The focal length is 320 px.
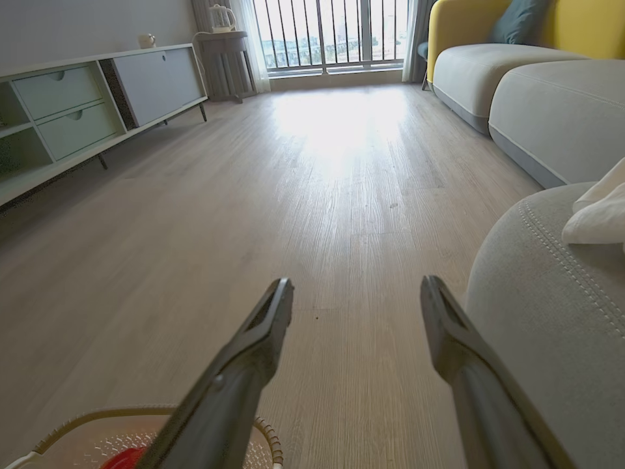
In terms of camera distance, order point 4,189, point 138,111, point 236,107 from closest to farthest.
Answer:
point 4,189 < point 138,111 < point 236,107

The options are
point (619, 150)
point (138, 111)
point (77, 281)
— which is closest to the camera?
point (619, 150)

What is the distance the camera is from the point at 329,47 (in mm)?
3369

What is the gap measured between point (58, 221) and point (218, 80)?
2.208 m

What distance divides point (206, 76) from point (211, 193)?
2.179 metres

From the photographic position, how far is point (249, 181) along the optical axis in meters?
1.409

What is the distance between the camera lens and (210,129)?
7.505 feet

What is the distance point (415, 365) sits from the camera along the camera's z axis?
552 millimetres

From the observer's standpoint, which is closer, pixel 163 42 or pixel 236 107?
pixel 163 42

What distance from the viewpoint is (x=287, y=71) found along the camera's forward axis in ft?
11.264

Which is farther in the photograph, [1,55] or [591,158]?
[1,55]

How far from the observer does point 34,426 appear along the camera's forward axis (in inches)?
23.34

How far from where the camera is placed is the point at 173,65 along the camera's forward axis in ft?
6.615

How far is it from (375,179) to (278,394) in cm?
89.9

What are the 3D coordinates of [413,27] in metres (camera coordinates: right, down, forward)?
(0.975, -2.007, 2.975)

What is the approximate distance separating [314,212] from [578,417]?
0.931m

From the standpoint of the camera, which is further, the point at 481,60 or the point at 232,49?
the point at 232,49

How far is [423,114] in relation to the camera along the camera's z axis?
2.003 meters

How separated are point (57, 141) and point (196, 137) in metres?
0.882

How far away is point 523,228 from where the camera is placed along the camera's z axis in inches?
12.06

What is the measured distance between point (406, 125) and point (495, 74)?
1.873 ft

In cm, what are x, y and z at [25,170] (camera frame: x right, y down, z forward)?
(-105.3, -23.7, 128.2)

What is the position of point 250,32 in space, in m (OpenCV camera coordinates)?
(-0.570, -1.892, 3.055)
